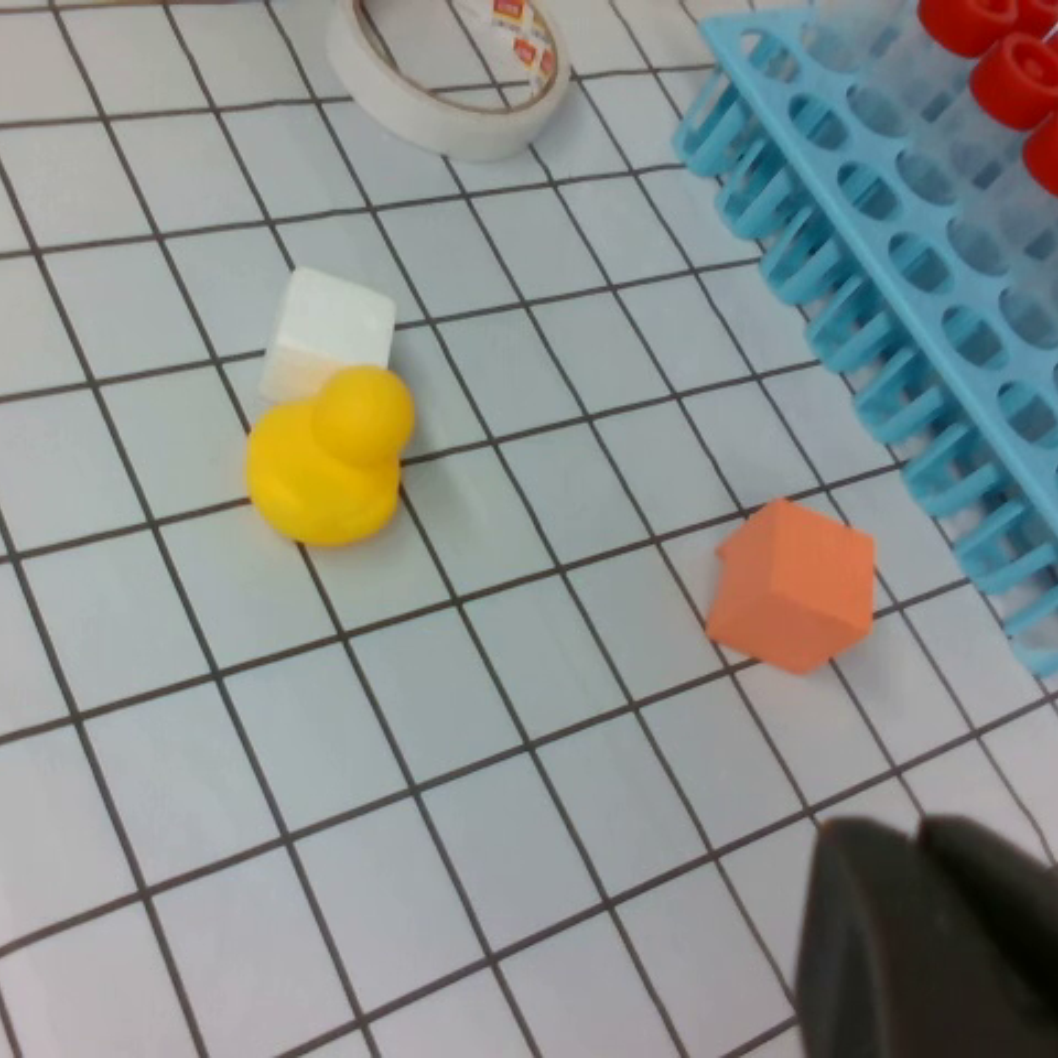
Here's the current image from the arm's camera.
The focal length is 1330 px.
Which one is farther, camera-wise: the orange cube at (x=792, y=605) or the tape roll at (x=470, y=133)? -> the tape roll
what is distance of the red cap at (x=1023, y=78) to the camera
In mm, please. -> roughly 437 mm
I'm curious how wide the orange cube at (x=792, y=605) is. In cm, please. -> roughly 4.9 cm
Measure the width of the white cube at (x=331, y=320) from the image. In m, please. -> roughly 0.036 m
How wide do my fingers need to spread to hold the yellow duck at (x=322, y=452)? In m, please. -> roughly 0.044 m
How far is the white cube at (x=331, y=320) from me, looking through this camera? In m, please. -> roughly 0.404 m
